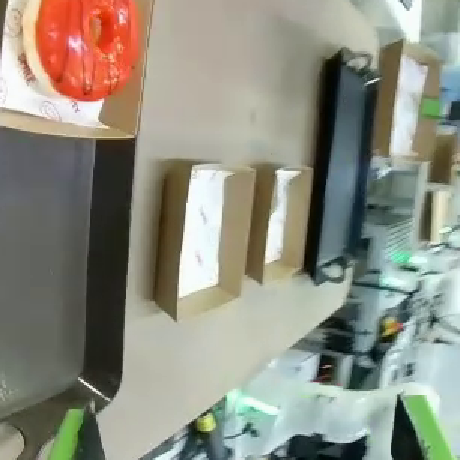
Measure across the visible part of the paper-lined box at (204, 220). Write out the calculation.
Actual size ≈ 15.4 cm
Edge pixels: (194, 315), (211, 164)
Apparent size = √((211 − 194)² + (315 − 164)²) = 152 px
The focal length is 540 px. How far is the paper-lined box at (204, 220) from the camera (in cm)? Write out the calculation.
Distance = focal length × actual size ÷ apparent size = 540 × 15.4 ÷ 152 = 54.7 cm
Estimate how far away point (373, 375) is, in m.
2.702
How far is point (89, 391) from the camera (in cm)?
41.1
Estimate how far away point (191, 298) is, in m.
0.558
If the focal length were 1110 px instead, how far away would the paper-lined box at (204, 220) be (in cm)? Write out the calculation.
Distance = focal length × actual size ÷ apparent size = 1110 × 15.4 ÷ 152 = 112.5 cm
